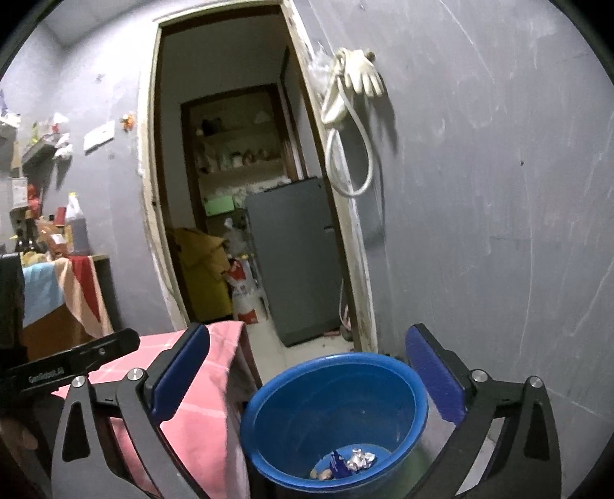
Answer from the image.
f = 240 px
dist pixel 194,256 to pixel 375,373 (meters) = 1.6
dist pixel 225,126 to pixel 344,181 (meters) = 1.7
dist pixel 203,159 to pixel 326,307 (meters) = 1.7
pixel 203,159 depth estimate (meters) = 1.9
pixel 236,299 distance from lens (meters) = 1.7
